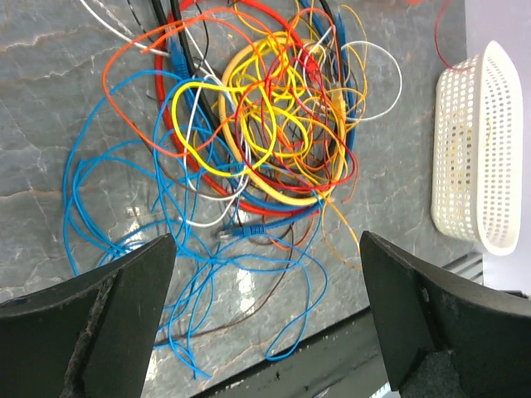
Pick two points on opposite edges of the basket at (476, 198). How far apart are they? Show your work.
True size ≈ 29.7 cm
Opposite edges: (474, 241), (482, 54)
Size in pixels = √((482 - 474)² + (241 - 54)²) = 187 px
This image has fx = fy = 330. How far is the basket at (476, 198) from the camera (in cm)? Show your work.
Depth = focal length × true size / size in pixels = 330 × 29.7 / 187 = 52.4 cm
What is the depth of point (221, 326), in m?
0.29
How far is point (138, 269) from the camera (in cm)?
10.8
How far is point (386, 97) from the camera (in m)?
0.48
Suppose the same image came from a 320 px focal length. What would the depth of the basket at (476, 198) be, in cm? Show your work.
Depth = focal length × true size / size in pixels = 320 × 29.7 / 187 = 50.8 cm
